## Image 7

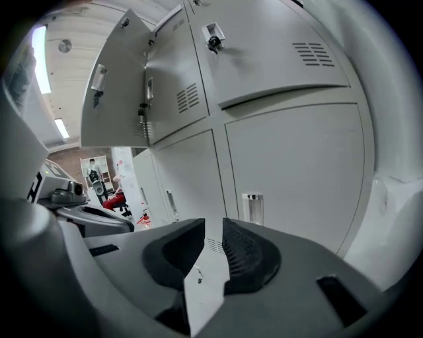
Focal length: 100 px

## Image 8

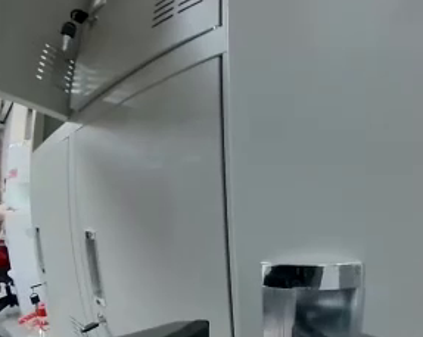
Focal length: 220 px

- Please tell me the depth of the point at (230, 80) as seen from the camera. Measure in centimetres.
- 17.1 centimetres.
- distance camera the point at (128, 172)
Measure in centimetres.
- 23.3 centimetres.
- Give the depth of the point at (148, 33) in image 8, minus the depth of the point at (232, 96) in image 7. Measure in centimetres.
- 9.3 centimetres.
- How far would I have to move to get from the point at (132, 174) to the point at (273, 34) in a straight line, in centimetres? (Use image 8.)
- 17.9 centimetres.
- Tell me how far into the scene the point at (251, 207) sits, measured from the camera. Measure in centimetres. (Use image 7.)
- 19.6 centimetres.
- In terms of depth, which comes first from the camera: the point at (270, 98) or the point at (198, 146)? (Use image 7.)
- The point at (270, 98).
